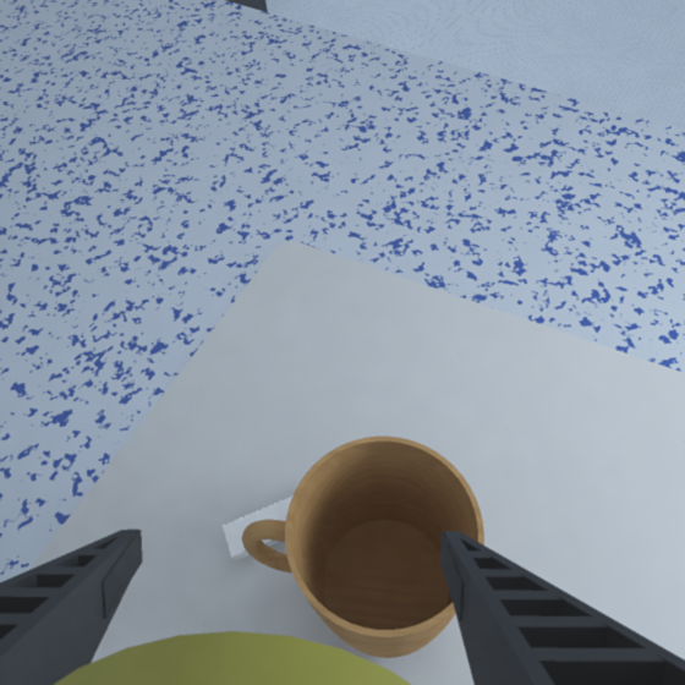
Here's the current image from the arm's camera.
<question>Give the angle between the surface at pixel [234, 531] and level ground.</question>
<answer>0 degrees</answer>
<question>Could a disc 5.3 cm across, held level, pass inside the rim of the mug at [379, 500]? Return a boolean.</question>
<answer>True</answer>
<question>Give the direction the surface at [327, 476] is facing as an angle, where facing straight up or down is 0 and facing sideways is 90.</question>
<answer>90 degrees</answer>
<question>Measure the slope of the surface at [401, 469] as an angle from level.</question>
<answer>89 degrees</answer>
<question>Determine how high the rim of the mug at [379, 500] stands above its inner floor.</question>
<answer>11.6 cm</answer>
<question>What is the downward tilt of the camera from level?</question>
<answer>55 degrees</answer>
